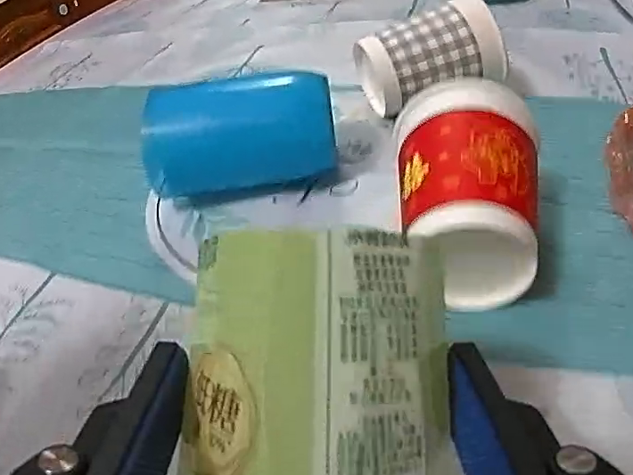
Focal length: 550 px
[request] From the camera's view, does putting your hand on the right side of the blue cup at (214,138) and pushing move the blue cup at (214,138) toward the red paper cup at (467,138)?
[reply] No
[request] Bucketing x into two bins where bin 0 is the left half, which does the blue cup at (214,138) fall in, column 1 or column 0?
[reply] Column 0
